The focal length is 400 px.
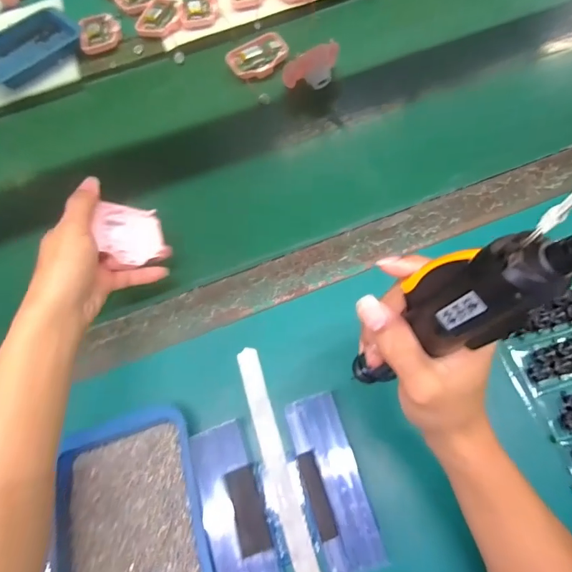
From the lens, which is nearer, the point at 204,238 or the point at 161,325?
the point at 161,325

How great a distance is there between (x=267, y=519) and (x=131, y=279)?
0.235 metres

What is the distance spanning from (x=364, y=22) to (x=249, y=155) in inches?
12.47

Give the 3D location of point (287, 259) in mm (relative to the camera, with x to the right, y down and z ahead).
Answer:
(2, -30, 438)

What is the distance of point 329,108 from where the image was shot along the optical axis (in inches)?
20.74

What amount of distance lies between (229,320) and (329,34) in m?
0.497

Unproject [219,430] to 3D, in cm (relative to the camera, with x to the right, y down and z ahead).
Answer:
(-5.7, 12.2, 36.0)

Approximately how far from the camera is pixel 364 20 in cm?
61.3

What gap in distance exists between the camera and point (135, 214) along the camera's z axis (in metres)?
0.398

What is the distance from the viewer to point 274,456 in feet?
1.205

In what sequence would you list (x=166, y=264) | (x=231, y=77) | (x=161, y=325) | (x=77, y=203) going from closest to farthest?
1. (x=77, y=203)
2. (x=161, y=325)
3. (x=166, y=264)
4. (x=231, y=77)

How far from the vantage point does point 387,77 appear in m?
0.520

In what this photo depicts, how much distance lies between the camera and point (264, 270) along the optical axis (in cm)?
43.5

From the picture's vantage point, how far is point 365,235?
1.436ft

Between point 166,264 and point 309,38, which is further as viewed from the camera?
point 309,38

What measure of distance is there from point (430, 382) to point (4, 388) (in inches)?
10.43

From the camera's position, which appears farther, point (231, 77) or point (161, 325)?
point (231, 77)

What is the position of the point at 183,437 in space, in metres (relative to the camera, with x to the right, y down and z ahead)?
(-0.087, 0.126, 0.357)

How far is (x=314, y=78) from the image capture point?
53.5cm

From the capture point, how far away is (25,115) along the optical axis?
0.593m

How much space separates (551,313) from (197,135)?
18.11 inches

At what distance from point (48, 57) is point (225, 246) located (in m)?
0.403

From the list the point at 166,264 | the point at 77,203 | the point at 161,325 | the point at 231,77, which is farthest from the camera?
the point at 231,77
